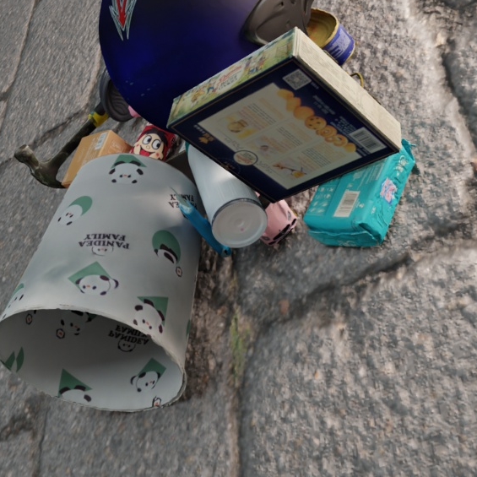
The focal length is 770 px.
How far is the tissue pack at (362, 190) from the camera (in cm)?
87.0
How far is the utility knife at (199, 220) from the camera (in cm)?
92.0
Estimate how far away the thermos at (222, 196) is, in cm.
98.7
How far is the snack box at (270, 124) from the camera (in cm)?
83.2
